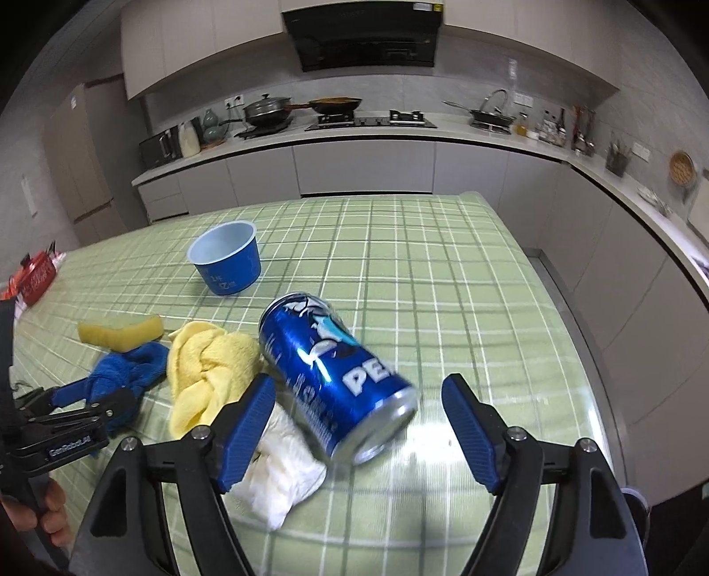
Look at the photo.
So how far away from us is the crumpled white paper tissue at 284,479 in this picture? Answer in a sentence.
The distance between the lens and the crumpled white paper tissue at 284,479 is 11.6 cm.
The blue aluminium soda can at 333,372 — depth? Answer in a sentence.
The range from the camera to the blue aluminium soda can at 333,372 is 13.2 cm.
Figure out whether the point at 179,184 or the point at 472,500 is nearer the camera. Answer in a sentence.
Of the point at 472,500 and the point at 179,184, nearest the camera position is the point at 472,500.
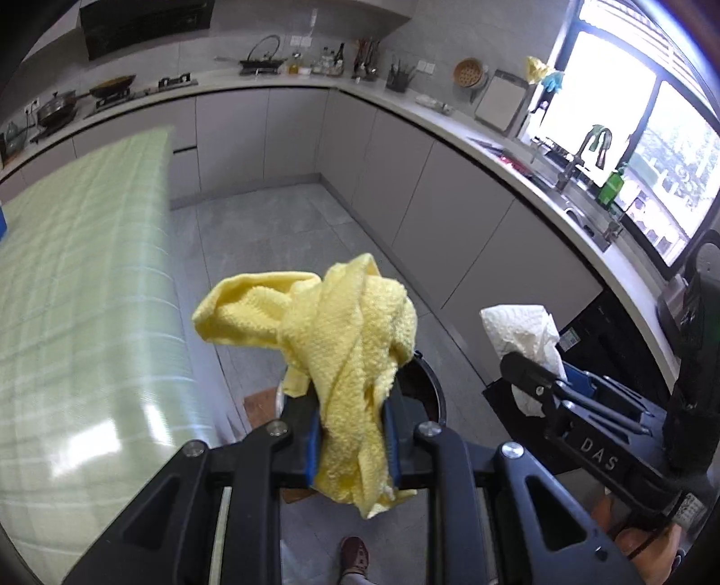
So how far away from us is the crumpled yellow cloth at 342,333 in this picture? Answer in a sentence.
The distance between the lens and the crumpled yellow cloth at 342,333 is 9.3 cm.
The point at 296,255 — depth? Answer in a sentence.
The range from the camera to the point at 296,255 is 145.4 cm.
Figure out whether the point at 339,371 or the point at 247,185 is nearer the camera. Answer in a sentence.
Of the point at 247,185 and the point at 339,371, nearest the camera position is the point at 339,371.
